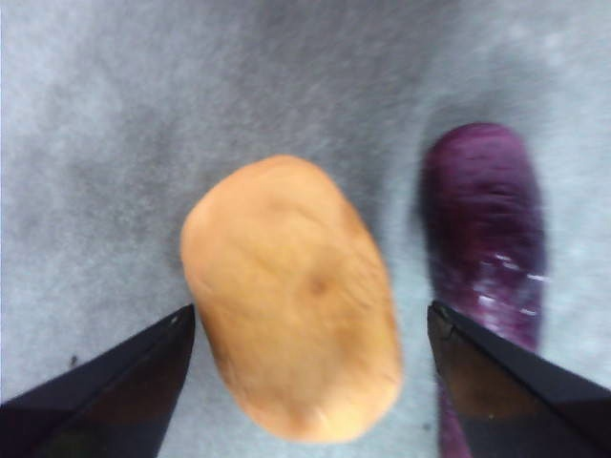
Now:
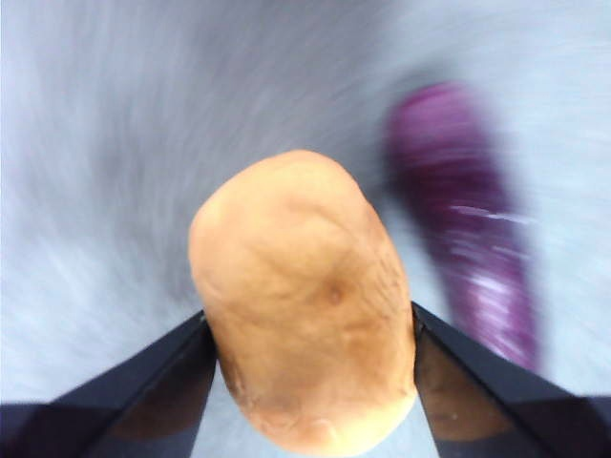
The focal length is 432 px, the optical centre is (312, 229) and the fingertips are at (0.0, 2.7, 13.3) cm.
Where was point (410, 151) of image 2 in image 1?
[444, 186]
